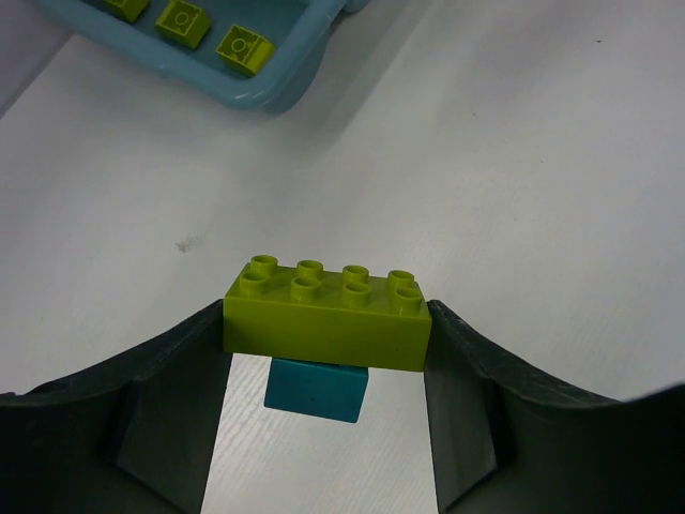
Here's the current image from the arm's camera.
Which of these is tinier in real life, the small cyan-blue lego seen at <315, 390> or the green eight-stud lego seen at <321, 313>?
small cyan-blue lego

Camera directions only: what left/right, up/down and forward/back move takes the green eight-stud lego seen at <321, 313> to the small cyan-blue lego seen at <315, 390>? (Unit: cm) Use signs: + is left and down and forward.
[0.2, 2.6, 1.0]

